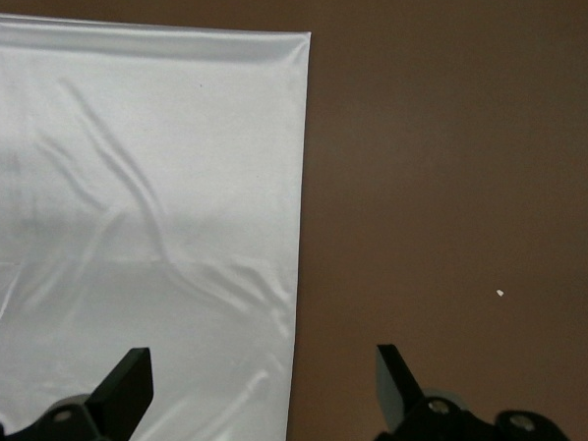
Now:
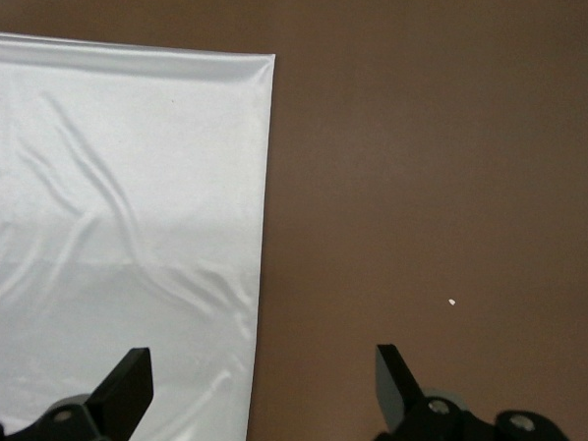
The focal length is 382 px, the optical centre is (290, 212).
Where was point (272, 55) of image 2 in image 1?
[308, 33]
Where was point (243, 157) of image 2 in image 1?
[278, 144]
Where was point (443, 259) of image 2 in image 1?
[491, 248]
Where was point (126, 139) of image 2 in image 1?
[152, 128]
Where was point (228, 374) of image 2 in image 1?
[266, 374]
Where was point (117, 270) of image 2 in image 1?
[146, 268]
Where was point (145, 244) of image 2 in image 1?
[174, 239]
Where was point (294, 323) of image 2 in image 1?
[334, 319]
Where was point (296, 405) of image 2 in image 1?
[337, 404]
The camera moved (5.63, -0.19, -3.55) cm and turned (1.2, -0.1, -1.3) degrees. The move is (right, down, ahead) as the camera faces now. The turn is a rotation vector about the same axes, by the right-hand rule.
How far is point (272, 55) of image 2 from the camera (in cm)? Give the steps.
Match in image 1: (308, 33)
Lens distortion: small
Corrected for the turn = (308, 33) rotated by (-1.2, 0.1, 1.3) degrees = (312, 43)
Disparity in x = 312 − 272 = 40 px
Pixels from centre = 312 − 290 = 22 px
Depth = (focal length × move right − pixels from centre × move ahead) / disparity = (382 × 5.63 − 22 × (-3.55)) / 40 = (2150.66 − (-78.1)) / 40 = 2228.76 / 40 = 55.7 cm
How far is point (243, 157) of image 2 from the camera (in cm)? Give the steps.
Match in image 1: (278, 144)
Lens distortion: small
Corrected for the turn = (278, 144) rotated by (-1.2, 0.1, 1.3) degrees = (280, 152)
Disparity in x = 280 − 243 = 37 px
Pixels from centre = 280 − 290 = -10 px
Depth = (focal length × move right − pixels from centre × move ahead) / disparity = (382 × 5.63 − (-10) × (-3.55)) / 37 = (2150.66 − 35.5) / 37 = 2115.16 / 37 = 57.2 cm
